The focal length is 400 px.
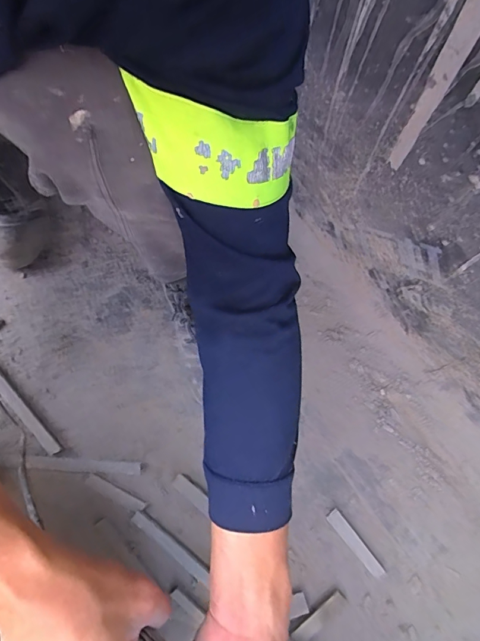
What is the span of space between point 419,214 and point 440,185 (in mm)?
50

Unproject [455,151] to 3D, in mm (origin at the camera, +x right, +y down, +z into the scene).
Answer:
(177, -139, 327)

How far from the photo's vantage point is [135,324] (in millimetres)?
673

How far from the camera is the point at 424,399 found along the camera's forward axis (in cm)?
61.3

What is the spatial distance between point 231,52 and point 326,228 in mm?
459

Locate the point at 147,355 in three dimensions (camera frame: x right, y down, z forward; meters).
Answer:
(-0.152, 0.057, 0.653)

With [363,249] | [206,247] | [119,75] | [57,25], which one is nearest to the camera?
[57,25]

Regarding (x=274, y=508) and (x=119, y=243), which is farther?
(x=119, y=243)

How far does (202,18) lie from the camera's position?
6.61 inches

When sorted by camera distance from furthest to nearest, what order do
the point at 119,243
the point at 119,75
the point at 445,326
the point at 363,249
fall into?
the point at 119,243
the point at 363,249
the point at 445,326
the point at 119,75

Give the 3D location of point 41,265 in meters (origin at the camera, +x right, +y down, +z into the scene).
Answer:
(-0.352, -0.097, 0.704)

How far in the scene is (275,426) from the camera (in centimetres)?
30.8

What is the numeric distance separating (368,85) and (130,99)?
26.6 centimetres

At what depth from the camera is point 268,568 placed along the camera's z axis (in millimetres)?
301

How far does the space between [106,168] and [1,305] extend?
58.0 cm

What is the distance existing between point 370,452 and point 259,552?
0.360m

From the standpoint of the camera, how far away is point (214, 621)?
0.988 ft

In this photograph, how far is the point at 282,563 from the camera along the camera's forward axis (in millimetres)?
308

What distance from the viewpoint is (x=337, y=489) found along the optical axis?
602mm

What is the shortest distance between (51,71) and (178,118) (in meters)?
0.059

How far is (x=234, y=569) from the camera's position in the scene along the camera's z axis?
0.304 meters

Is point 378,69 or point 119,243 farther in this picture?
point 119,243

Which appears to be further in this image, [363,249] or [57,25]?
[363,249]
